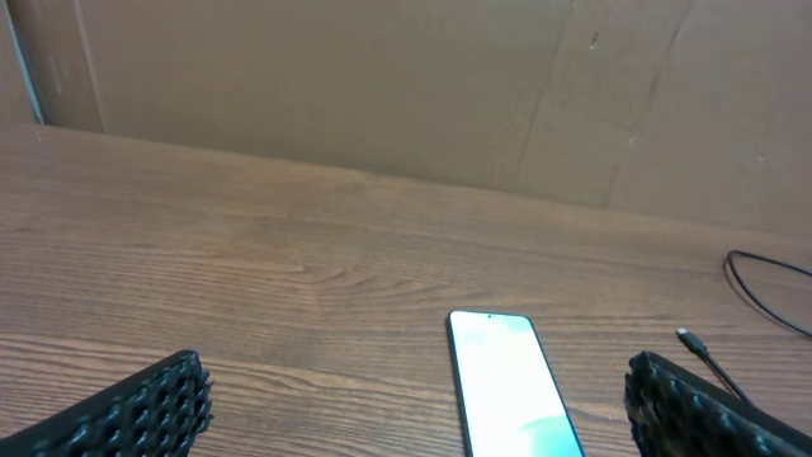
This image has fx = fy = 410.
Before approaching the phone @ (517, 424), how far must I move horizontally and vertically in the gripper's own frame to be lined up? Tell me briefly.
You'd move 7.5 centimetres right and 16.6 centimetres down.
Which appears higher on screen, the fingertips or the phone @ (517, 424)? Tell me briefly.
The fingertips are higher in the photo.
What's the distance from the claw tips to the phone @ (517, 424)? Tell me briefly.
Straight-line range from the fingertips to the phone: 21.7 centimetres.
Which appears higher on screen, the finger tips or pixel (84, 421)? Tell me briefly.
The finger tips are higher in the 2D image.
